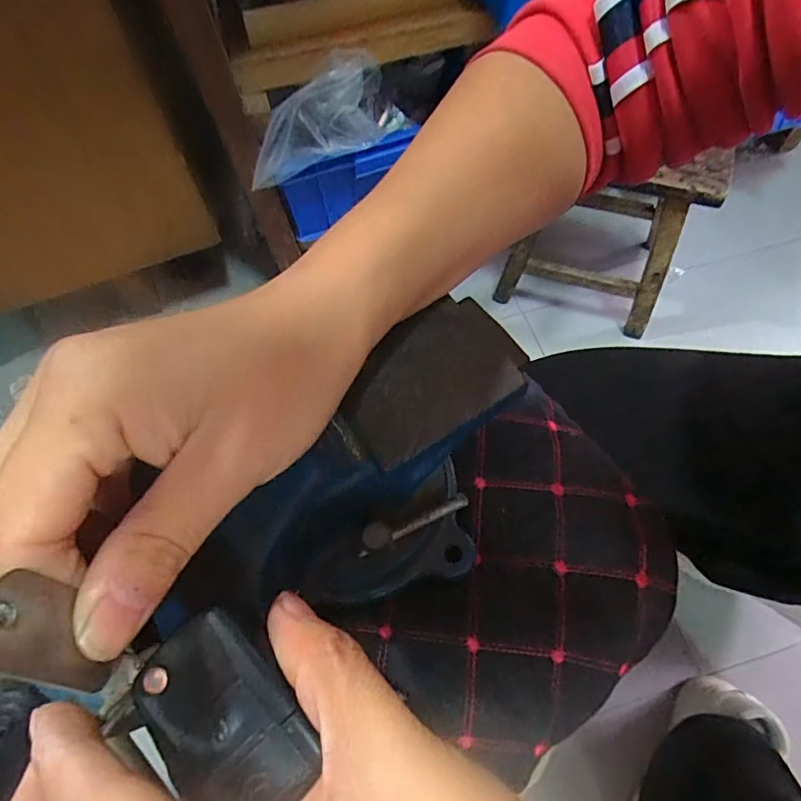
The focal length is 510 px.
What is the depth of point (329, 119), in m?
0.667
